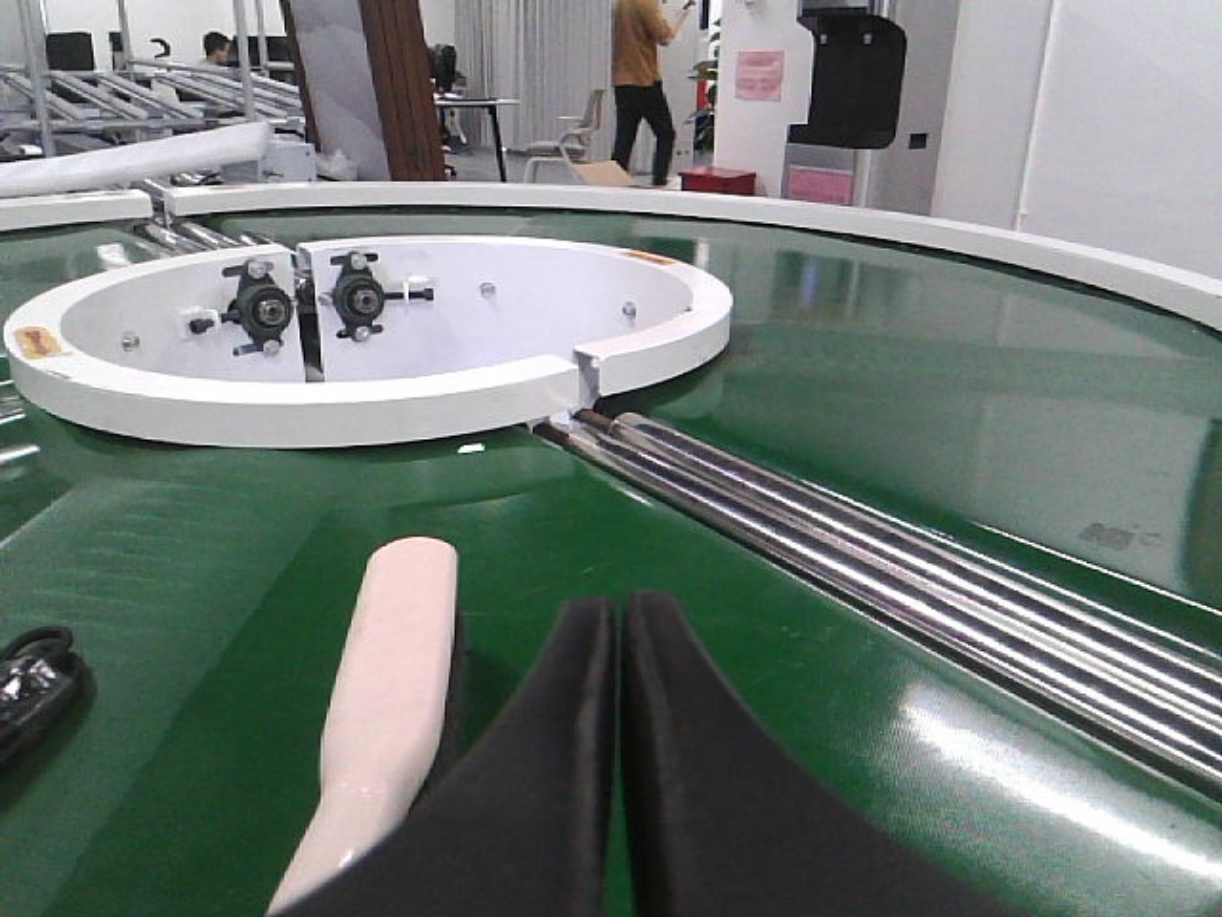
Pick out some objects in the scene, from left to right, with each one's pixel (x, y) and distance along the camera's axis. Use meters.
- black metal part: [41, 673], 0.374 m
- black metal part: [260, 306], 1.027 m
- black metal part: [358, 297], 1.107 m
- metal rod: [1135, 713], 0.390 m

